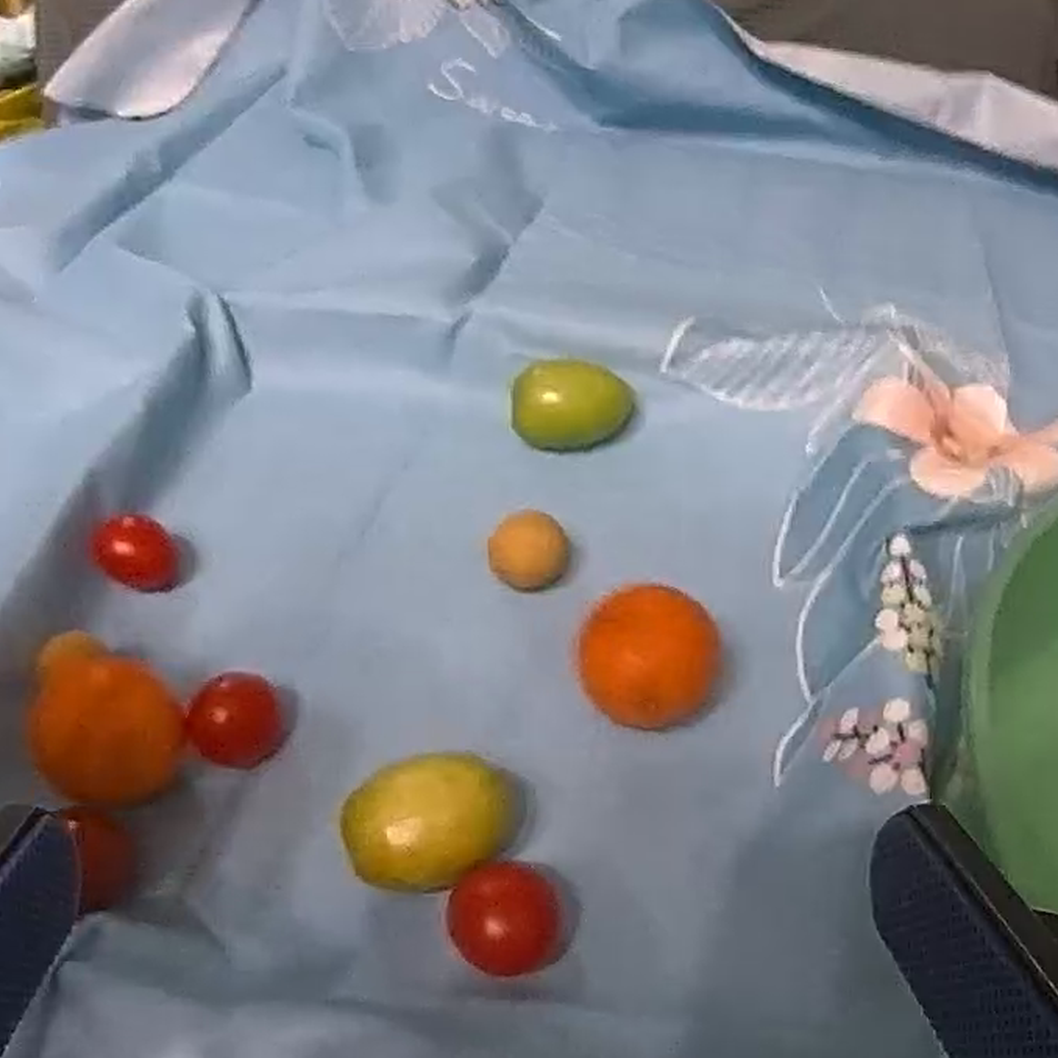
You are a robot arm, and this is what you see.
Of the two, the tomato at (504, 910) and the orange at (643, 643), which one is farther back? Reply in plain English.
The orange is farther.

How wide should I open the fingers to get around the orange at (643, 643) in cm? No need to be exact. Reply in plain English.
About 4 centimetres across.

